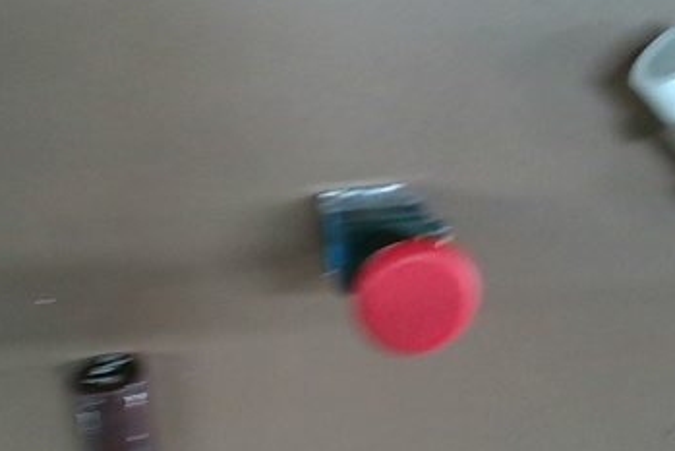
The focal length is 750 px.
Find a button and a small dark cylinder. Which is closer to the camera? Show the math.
Button: at (412, 293), depth ≈ 24.1 cm
Small dark cylinder: at (120, 438), depth ≈ 30.5 cm
Depths: 24.1 < 30.5
Closer to the camera: button
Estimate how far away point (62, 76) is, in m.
0.269
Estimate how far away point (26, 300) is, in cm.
30.0
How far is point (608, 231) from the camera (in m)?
0.323
